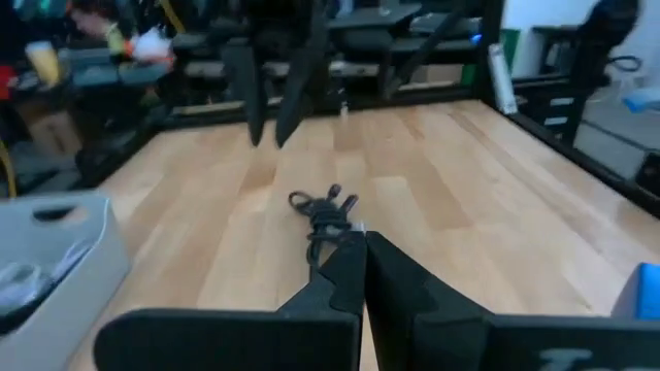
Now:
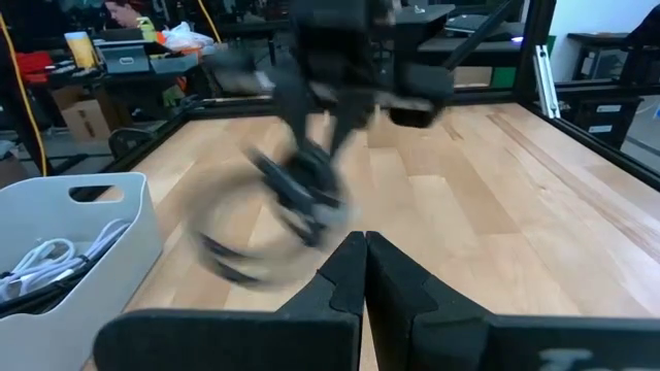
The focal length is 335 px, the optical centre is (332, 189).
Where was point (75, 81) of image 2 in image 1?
[39, 97]
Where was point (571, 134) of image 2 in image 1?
[526, 128]
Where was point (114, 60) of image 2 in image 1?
[81, 71]
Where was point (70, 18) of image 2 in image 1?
[32, 27]
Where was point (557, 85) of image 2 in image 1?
[514, 80]
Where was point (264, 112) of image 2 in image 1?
[233, 120]
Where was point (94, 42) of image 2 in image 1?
[59, 53]
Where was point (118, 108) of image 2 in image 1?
[85, 123]
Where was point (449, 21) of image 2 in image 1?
[413, 21]
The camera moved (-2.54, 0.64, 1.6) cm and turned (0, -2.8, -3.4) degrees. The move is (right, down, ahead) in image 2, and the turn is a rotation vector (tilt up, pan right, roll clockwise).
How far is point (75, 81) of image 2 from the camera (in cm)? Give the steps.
In image 1: (39, 97)
Lens distortion: small
Without the rotation = (39, 97) rotated by (0, 2.8, 3.4) degrees = (72, 85)
Parallax in y = 85 - 81 = 4 px, too small to triangulate
Estimated depth: about 243.9 cm
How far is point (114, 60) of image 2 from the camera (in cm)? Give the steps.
In image 1: (81, 71)
Lens distortion: small
Without the rotation = (81, 71) rotated by (0, 2.8, 3.4) degrees = (113, 61)
Parallax in x = 113 - 114 = -1 px, too small to triangulate
Estimated depth: about 241.1 cm
